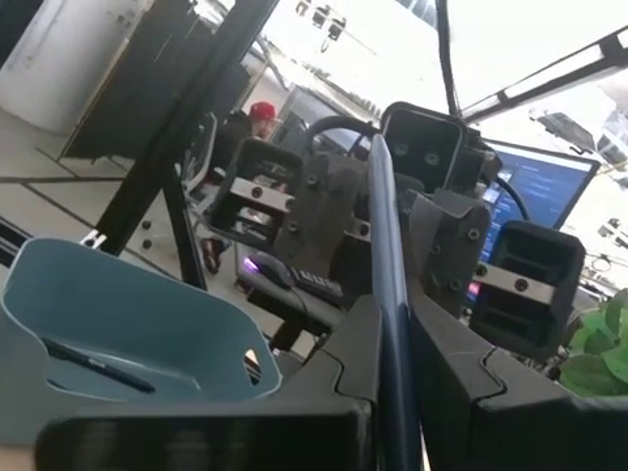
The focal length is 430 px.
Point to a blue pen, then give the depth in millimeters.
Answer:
[383, 283], 105 millimeters

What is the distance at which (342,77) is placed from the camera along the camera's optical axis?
418.4cm

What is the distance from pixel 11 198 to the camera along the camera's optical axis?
8.907 feet

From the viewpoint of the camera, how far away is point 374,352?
0.235 feet

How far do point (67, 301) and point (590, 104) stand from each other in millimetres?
4327

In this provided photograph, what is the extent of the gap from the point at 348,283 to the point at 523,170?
3.265 feet

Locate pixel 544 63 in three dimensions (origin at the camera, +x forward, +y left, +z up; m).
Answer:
(2.615, -1.498, 1.116)

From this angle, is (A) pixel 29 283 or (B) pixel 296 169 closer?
(B) pixel 296 169

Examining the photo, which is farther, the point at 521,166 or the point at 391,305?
the point at 521,166

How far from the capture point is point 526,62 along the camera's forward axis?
9.669 ft

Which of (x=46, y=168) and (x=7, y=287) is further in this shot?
(x=46, y=168)

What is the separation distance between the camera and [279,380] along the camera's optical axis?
0.477 meters

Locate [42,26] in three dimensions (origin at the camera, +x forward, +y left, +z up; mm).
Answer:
(3574, 2150, 1664)

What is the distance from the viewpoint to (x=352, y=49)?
4.116 meters

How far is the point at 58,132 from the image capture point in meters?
3.946

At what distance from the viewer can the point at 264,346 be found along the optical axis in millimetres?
541

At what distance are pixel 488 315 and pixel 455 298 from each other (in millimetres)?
33

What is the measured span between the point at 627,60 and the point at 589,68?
11.56 inches
